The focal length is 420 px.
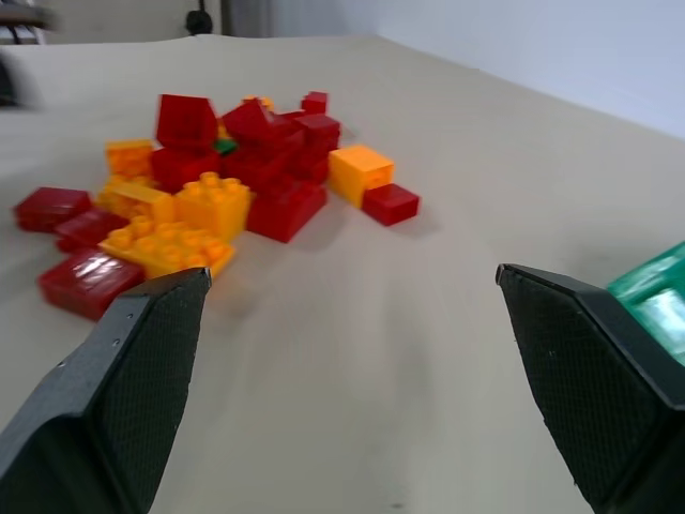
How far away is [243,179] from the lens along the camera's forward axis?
270mm

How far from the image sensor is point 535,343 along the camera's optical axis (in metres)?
0.09

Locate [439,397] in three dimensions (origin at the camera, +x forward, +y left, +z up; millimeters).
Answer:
(178, -43, -60)

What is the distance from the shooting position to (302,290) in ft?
0.74

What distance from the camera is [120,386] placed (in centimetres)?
6.1

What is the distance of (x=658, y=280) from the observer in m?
0.19

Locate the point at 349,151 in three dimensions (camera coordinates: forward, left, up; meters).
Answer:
(0.303, -0.009, 0.075)

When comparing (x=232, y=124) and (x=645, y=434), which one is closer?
(x=645, y=434)

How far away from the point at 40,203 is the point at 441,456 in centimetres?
24.7

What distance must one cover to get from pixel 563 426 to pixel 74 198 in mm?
267

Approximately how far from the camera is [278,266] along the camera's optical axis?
0.789 ft

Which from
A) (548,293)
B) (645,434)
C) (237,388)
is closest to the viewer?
(645,434)

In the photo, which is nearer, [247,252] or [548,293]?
[548,293]

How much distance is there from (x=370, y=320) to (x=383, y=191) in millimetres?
113

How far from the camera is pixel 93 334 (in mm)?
68

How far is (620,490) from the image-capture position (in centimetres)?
6.3

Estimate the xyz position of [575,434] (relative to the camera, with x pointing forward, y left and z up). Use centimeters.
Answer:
(7.2, -4.1, -3.1)

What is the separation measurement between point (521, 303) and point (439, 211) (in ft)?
0.72

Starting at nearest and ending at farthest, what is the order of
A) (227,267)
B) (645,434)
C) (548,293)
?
1. (645,434)
2. (548,293)
3. (227,267)

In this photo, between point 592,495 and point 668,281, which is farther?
point 668,281

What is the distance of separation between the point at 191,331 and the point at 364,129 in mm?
365

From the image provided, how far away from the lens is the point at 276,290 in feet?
0.73
